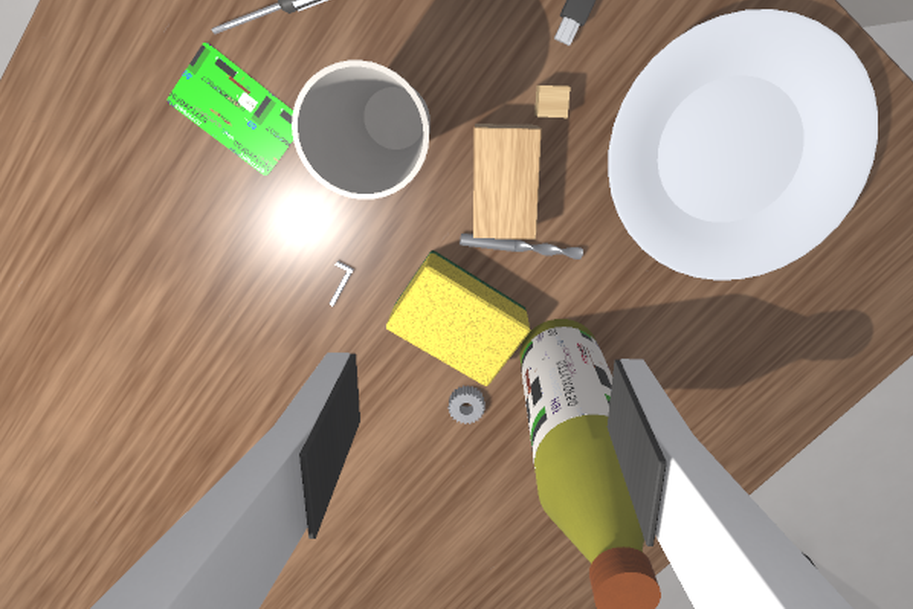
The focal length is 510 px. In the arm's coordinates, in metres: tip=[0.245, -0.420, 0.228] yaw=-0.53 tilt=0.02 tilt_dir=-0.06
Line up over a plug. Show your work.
Plug: pixel (579, 5)
Going straight down, the gripper lands at: (483, 197)
Error right in the image ≈ 0.062 m
Error up in the image ≈ 0.127 m
Image right, in the arm's axes = (cos(yaw), sin(yaw)) = (cos(-0.53), sin(-0.53)) = (0.863, -0.506)
Image up, in the arm's axes = (-sin(yaw), cos(yaw)) = (0.506, 0.863)
Move = error right * image right + error up * image up = 0.062 * (0.863, -0.506) + 0.127 * (0.506, 0.863) = (0.118, 0.078) m
New position = tip + move = (0.245, -0.420) + (0.118, 0.078) = (0.363, -0.342) m
Length of the move = sqrt(0.118^2 + 0.078^2) = 0.141 m
Lined up already (within 0.02 m)? 0.141 >= 0.02, so no
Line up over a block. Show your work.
Block: pixel (506, 180)
Going straight down, the gripper lands at: (483, 197)
Error right in the image ≈ 0.015 m
Error up in the image ≈ 0.011 m
Image right, in the arm's axes = (cos(yaw), sin(yaw)) = (cos(-0.53), sin(-0.53)) = (0.863, -0.506)
Image up, in the arm's axes = (-sin(yaw), cos(yaw)) = (0.506, 0.863)
Move = error right * image right + error up * image up = 0.015 * (0.863, -0.506) + 0.011 * (0.506, 0.863) = (0.019, 0.002) m
New position = tip + move = (0.245, -0.420) + (0.019, 0.002) = (0.264, -0.418) m
Length of the move = sqrt(0.019^2 + 0.002^2) = 0.019 m
Lined up already (within 0.02 m)? 0.019 < 0.02, so yes
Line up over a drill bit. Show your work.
Drill bit: pixel (518, 246)
Going straight down, the gripper lands at: (483, 197)
Error right in the image ≈ 0.028 m
Error up in the image ≈ -0.046 m
Image right, in the arm's axes = (cos(yaw), sin(yaw)) = (cos(-0.53), sin(-0.53)) = (0.863, -0.506)
Image up, in the arm's axes = (-sin(yaw), cos(yaw)) = (0.506, 0.863)
Move = error right * image right + error up * image up = 0.028 * (0.863, -0.506) + (-0.046) * (0.506, 0.863) = (0.001, -0.054) m
New position = tip + move = (0.245, -0.420) + (0.001, -0.054) = (0.246, -0.474) m
Length of the move = sqrt(0.001^2 + (-0.054)^2) = 0.054 m
Lined up already (within 0.02 m)? 0.054 >= 0.02, so no
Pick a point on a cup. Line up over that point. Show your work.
Cup: pixel (361, 130)
Going straight down, the gripper lands at: (483, 197)
Error right in the image ≈ -0.088 m
Error up in the image ≈ 0.043 m
Image right, in the arm's axes = (cos(yaw), sin(yaw)) = (cos(-0.53), sin(-0.53)) = (0.863, -0.506)
Image up, in the arm's axes = (-sin(yaw), cos(yaw)) = (0.506, 0.863)
Move = error right * image right + error up * image up = -0.088 * (0.863, -0.506) + 0.043 * (0.506, 0.863) = (-0.054, 0.082) m
New position = tip + move = (0.245, -0.420) + (-0.054, 0.082) = (0.191, -0.338) m
Length of the move = sqrt((-0.054)^2 + 0.082^2) = 0.098 m
Lined up already (within 0.02 m)? 0.098 >= 0.02, so no
